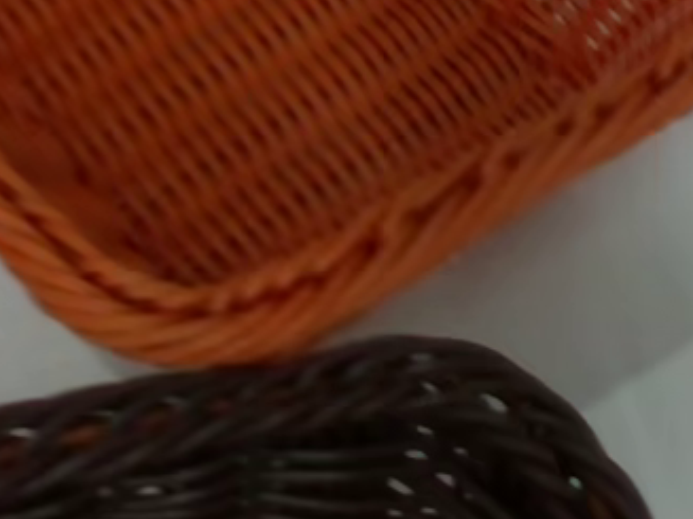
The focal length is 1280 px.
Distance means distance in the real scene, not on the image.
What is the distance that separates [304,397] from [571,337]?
0.417 feet

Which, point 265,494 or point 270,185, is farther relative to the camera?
point 270,185

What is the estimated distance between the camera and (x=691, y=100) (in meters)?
0.253

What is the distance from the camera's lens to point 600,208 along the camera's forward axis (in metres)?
0.344

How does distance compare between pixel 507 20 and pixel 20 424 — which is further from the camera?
pixel 507 20

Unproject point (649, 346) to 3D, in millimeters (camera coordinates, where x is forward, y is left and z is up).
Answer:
(324, -77, -22)

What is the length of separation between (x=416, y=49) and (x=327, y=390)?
6.12 inches

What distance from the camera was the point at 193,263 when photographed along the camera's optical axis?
1.020ft

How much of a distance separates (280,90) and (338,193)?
0.112ft

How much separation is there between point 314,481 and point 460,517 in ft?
0.089

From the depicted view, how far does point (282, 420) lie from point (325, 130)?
13.3cm

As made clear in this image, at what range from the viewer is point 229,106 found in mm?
334

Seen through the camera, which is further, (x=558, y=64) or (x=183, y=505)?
(x=558, y=64)

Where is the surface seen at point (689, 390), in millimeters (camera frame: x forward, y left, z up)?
(319, -86, -33)

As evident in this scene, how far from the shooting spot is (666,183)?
0.349 meters

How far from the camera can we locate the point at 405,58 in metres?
0.345

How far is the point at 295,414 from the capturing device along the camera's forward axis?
21.4 centimetres

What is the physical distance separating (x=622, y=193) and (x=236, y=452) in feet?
0.551

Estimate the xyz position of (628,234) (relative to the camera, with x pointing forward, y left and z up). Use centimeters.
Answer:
(34.0, -7.5, 0.7)

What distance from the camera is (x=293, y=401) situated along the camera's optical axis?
21.4 cm

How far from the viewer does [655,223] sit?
34.2 cm
